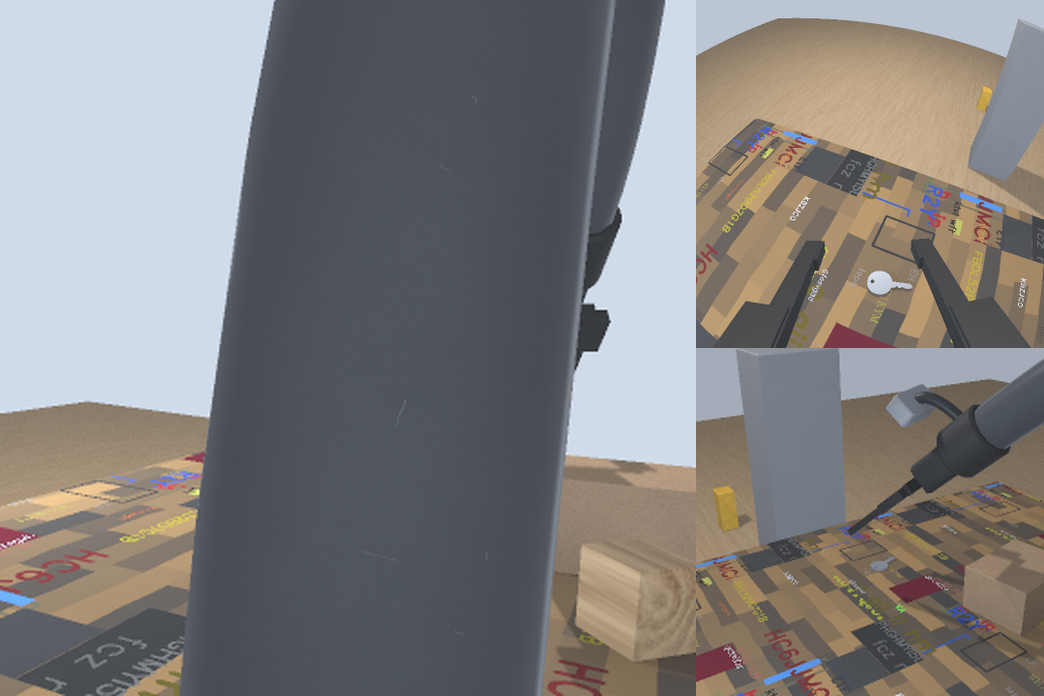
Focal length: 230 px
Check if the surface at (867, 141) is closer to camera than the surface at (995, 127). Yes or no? no
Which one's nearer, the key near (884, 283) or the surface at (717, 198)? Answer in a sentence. I'd say the key near (884, 283).
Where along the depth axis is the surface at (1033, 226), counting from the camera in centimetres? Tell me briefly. Depth: 26.5 cm.
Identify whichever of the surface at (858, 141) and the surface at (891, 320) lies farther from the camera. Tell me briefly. Probably the surface at (858, 141).
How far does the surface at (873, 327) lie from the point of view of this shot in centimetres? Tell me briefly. Estimated at 18.9 cm.
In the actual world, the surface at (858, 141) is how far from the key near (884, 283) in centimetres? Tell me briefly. Somewhere around 143.5 cm.
